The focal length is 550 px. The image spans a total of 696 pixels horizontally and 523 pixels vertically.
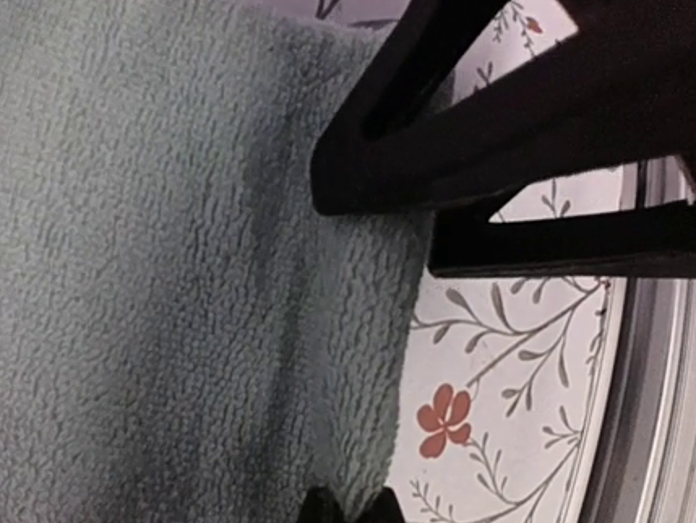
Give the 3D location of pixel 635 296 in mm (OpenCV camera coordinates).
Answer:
(111, 15, 195)

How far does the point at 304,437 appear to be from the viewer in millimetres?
101

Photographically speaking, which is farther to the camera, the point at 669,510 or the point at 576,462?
the point at 669,510

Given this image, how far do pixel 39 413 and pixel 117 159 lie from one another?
49 millimetres

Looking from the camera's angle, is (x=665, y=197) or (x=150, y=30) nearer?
(x=150, y=30)

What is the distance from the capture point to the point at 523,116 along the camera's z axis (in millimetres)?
61

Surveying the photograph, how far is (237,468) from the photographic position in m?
0.101

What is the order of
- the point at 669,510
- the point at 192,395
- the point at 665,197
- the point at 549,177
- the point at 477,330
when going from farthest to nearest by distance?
the point at 665,197
the point at 669,510
the point at 477,330
the point at 192,395
the point at 549,177

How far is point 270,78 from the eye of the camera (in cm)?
11.2

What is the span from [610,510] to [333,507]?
142mm

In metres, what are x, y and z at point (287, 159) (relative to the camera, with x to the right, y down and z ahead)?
(-0.012, -0.021, 0.111)

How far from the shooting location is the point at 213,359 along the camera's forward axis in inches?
4.02

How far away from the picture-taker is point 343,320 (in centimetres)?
10.1

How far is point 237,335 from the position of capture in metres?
0.104

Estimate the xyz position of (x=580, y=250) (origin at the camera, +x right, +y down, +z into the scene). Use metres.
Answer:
(0.044, -0.002, 0.098)

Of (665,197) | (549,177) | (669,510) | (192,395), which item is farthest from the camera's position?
(665,197)

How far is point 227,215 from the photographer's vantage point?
106mm

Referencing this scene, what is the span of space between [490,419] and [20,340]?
11.4 cm

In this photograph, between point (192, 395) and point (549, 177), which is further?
point (192, 395)

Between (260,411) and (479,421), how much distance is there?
0.209ft

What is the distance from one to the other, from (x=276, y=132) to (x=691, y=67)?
0.083 meters

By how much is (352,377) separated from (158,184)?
0.051 metres

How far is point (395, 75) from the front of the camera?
88mm
